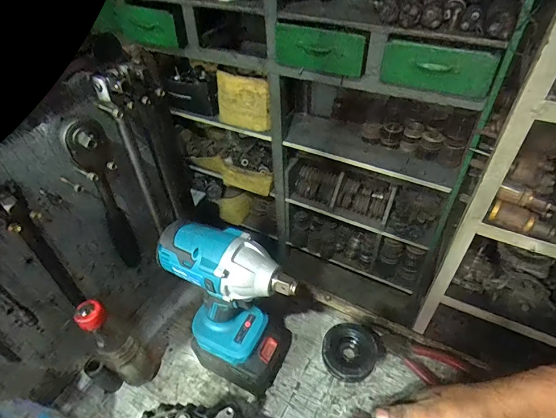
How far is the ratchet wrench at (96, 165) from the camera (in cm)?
46.2
